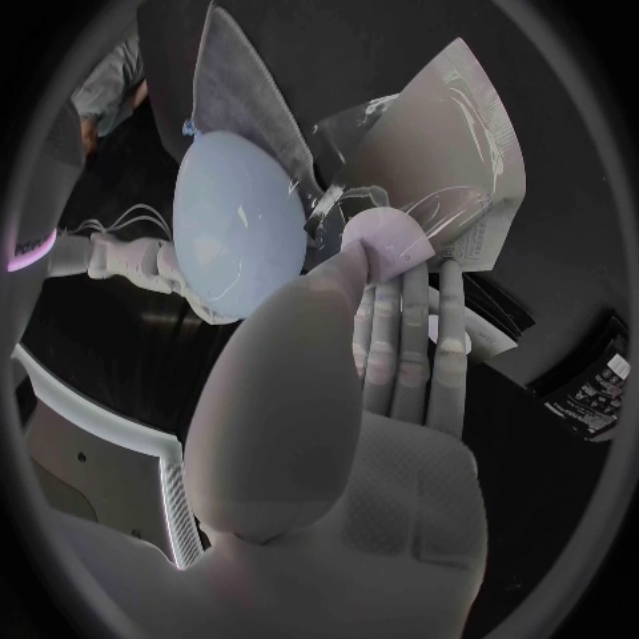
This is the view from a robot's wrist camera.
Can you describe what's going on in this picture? A grey robot hand holds a pale rounded piece near a clear-edged packet, with a light blue balloon, a grey cloth and another robot hand around it on a dark surface.
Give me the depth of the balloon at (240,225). Around 156 millimetres
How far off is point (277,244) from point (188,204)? Around 103 millimetres
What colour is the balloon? Light blue.
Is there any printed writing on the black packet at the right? Yes, there is.
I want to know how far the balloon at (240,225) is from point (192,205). Around 57 millimetres
